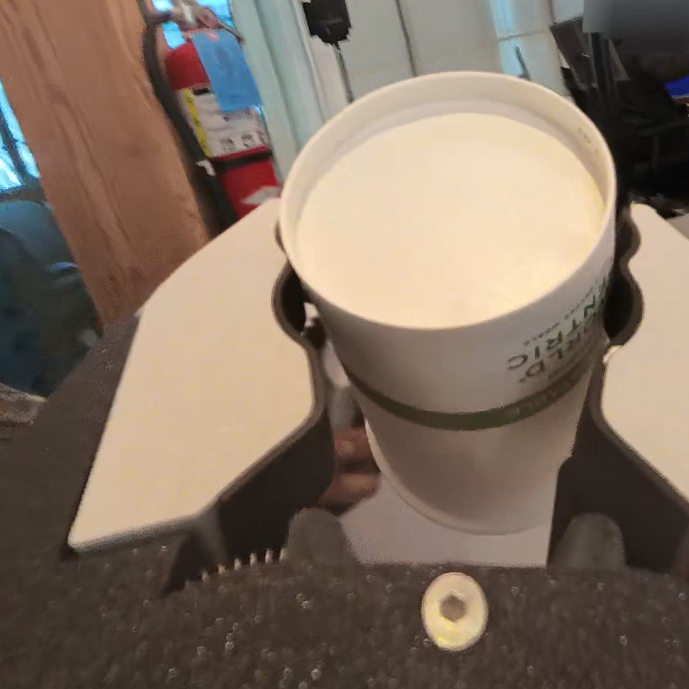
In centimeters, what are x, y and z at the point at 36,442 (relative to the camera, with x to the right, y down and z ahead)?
(-3.7, 1.0, 8.1)

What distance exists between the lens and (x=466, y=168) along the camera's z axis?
0.099 metres

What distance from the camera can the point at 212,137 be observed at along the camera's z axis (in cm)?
79.3

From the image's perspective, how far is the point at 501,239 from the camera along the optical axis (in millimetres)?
91

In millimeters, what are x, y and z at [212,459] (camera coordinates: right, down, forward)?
(-15, 13, 75)

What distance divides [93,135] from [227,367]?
79.9 centimetres

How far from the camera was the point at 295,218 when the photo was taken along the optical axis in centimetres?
10.6

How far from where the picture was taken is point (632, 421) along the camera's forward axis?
68 millimetres

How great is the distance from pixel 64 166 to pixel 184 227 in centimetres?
16.7

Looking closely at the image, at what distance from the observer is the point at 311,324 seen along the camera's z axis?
340 mm

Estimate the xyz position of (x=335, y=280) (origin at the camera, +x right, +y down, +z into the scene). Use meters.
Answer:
(-0.001, -0.012, 0.097)

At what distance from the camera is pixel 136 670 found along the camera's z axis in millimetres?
56

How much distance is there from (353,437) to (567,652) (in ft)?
0.755

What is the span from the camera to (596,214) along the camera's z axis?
3.41 inches

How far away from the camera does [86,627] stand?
0.208ft
